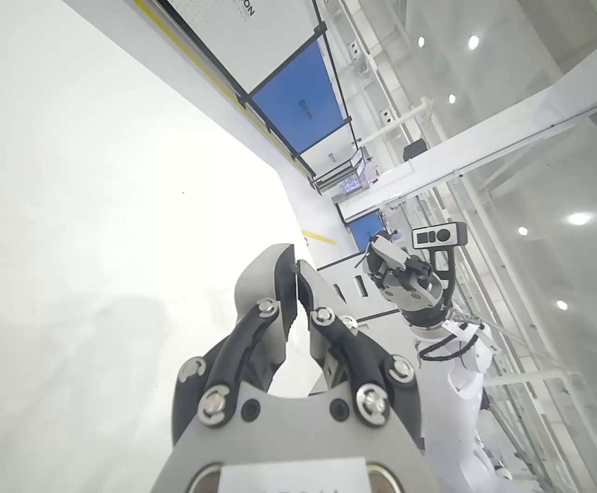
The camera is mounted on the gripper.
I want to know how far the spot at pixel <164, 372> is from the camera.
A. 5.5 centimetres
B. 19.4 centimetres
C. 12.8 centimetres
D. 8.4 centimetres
B. 19.4 centimetres
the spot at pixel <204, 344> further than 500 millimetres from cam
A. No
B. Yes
A. No
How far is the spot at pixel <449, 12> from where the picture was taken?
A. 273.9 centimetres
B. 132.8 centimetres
A. 273.9 centimetres
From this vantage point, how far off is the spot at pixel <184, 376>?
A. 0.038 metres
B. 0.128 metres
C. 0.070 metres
C. 0.070 metres
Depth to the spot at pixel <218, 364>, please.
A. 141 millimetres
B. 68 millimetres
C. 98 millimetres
B. 68 millimetres
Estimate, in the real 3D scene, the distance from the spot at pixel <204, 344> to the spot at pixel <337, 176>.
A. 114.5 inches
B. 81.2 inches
A. 114.5 inches
